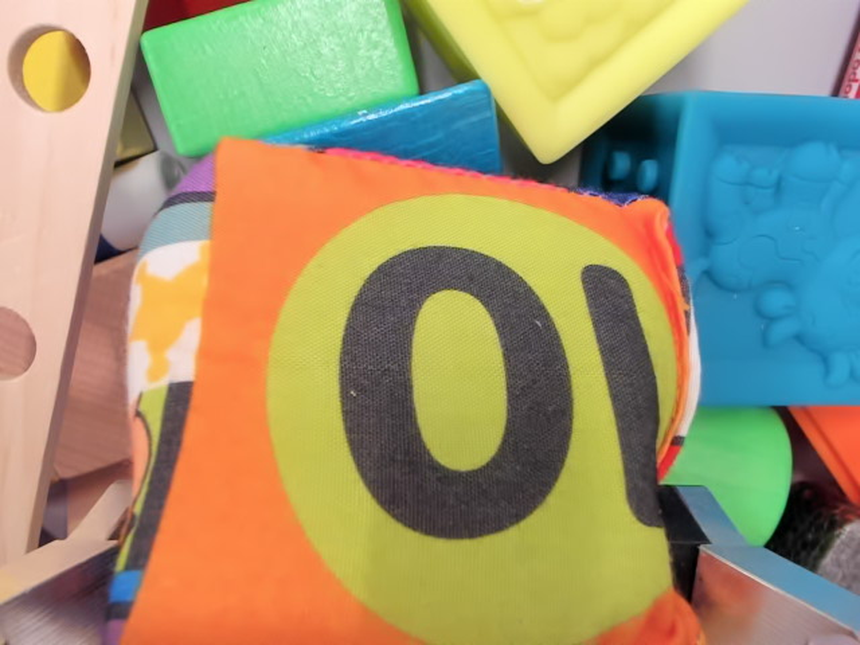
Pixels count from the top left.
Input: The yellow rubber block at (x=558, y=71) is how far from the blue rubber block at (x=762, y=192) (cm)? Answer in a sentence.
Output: They're about 4.2 centimeters apart.
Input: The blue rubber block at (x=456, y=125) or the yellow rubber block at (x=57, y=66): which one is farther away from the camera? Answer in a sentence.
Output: That's the yellow rubber block.
